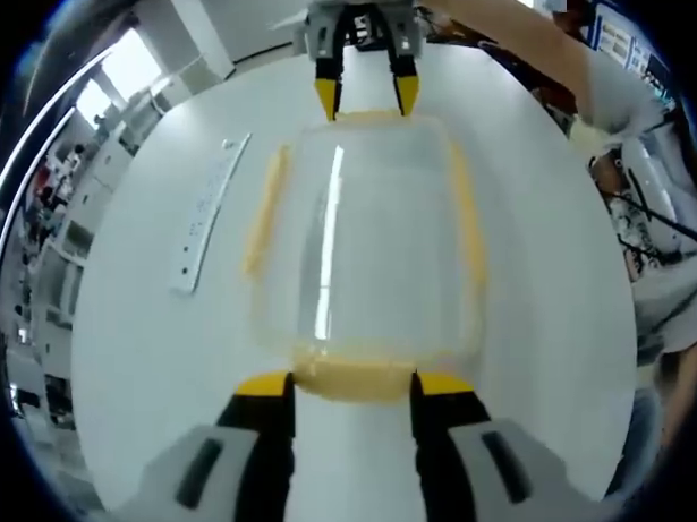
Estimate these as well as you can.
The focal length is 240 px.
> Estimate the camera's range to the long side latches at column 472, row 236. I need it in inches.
8.2 in
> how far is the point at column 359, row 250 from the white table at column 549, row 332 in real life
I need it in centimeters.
20.3 cm
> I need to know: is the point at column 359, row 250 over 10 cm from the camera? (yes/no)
yes
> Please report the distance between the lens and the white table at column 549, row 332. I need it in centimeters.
15.6 cm
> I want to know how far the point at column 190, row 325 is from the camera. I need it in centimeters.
22.6 cm
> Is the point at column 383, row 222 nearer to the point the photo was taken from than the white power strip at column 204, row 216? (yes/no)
yes
